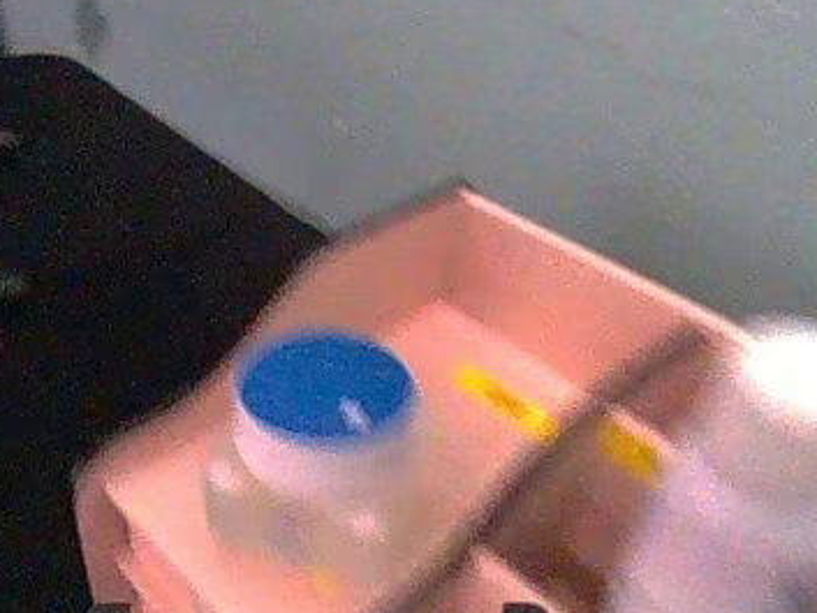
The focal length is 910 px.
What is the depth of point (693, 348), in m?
0.298
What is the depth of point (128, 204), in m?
0.628
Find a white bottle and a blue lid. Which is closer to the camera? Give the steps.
White bottle: pixel (751, 528), depth: about 19.9 cm
Blue lid: pixel (322, 387), depth: about 26.4 cm
Compare the depths: 19.9 < 26.4
Closer: white bottle
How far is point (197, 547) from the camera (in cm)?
29.0
